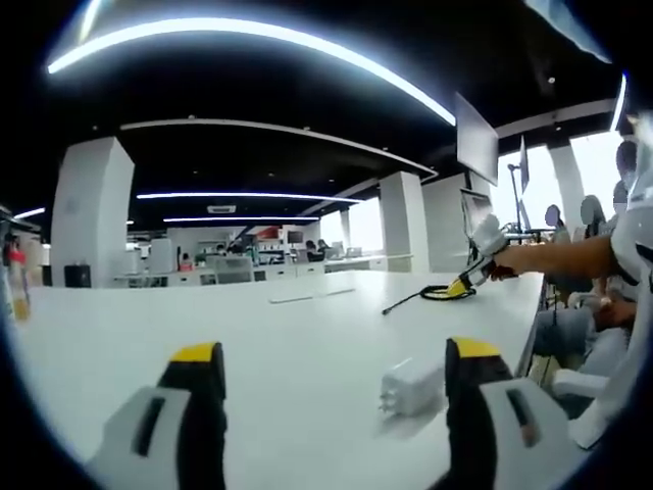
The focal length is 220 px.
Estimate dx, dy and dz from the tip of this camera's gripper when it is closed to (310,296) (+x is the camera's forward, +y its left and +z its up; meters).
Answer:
(0.542, 0.060, -0.116)

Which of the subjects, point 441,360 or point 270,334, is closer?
point 441,360

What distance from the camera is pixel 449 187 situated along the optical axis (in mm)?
4919

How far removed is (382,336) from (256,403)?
217 mm

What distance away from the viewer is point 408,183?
4.66 meters

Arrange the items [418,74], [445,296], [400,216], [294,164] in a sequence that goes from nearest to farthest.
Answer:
[445,296] → [418,74] → [294,164] → [400,216]

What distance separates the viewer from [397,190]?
185.63 inches

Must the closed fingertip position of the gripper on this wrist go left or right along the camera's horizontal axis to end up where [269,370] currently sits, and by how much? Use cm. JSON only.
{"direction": "left", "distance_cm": 7.0}

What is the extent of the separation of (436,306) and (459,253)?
526.7 cm

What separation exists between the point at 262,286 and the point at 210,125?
2.82m

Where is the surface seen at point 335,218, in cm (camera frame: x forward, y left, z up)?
(665.5, -14.4, 77.7)

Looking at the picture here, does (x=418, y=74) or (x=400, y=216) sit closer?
(x=418, y=74)

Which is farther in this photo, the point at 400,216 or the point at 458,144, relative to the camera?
the point at 400,216

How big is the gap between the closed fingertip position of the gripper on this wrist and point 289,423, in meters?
0.10

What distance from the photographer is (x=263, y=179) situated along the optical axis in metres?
4.63

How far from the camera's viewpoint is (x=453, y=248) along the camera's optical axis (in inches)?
192.38

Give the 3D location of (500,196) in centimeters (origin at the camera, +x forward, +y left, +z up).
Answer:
(356.8, -375.1, 104.8)

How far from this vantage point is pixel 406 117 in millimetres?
2861

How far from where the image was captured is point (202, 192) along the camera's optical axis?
4499 mm

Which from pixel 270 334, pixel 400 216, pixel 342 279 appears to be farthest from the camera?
pixel 400 216

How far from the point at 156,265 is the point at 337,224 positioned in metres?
5.31

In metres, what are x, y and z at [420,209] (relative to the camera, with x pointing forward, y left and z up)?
(4.773, -2.152, 0.816)

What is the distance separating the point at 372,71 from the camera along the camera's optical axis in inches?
61.80

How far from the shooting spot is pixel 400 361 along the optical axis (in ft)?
0.71

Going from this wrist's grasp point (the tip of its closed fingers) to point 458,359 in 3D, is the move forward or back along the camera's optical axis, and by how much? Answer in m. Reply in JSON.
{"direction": "back", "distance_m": 0.048}

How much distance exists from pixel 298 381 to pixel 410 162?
4.83 m

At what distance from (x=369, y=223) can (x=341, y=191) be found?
4.207 feet
